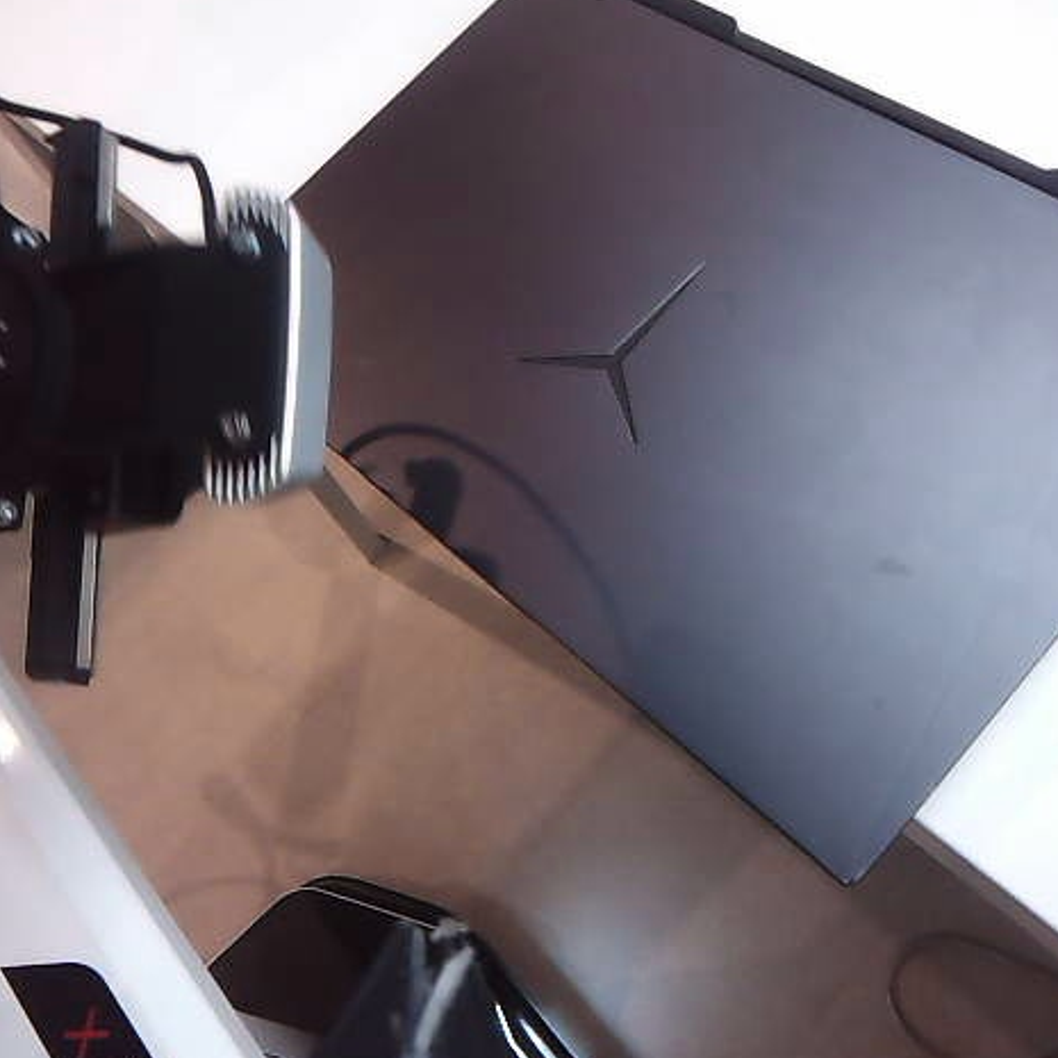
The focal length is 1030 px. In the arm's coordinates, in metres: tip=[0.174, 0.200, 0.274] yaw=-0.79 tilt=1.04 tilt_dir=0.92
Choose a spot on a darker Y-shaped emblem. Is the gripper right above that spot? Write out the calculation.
Darker Y-shaped emblem: at (620, 358)
Spot straight below the gripper: (673, 1025)
Offset right in the picture ≈ -0.008 m
Offset up in the picture ≈ 0.226 m
Picture right, in the arm's axes = (cos(yaw), sin(yaw)) = (cos(-0.79), sin(-0.79)) = (0.704, -0.710)
Picture up, in the arm's axes = (-sin(yaw), cos(yaw)) = (0.710, 0.704)
Move = offset right × picture right + offset up × picture up = -0.008 × (0.704, -0.710) + 0.226 × (0.710, 0.704) = (0.155, 0.165) m
New position = tip + move = (0.174, 0.200) + (0.155, 0.165) = (0.329, 0.365) m
Length of the move = √(0.155² + 0.165²) = 0.226 m
Lined up (within 0.02 m)? 0.226 ≥ 0.02, so no
